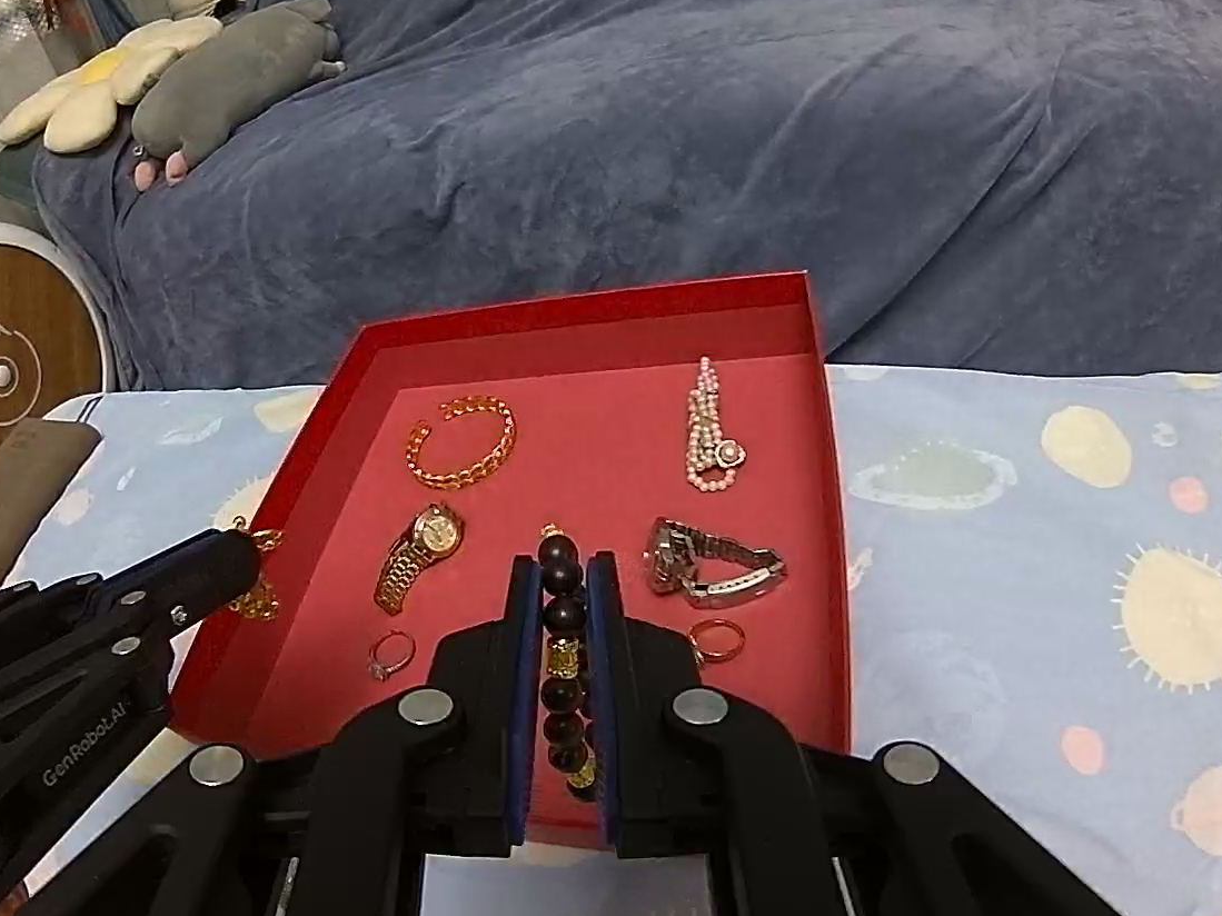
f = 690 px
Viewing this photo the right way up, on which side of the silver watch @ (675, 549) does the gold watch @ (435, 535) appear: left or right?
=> Left
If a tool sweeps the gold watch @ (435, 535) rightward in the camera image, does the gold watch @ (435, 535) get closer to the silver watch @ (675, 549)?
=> Yes
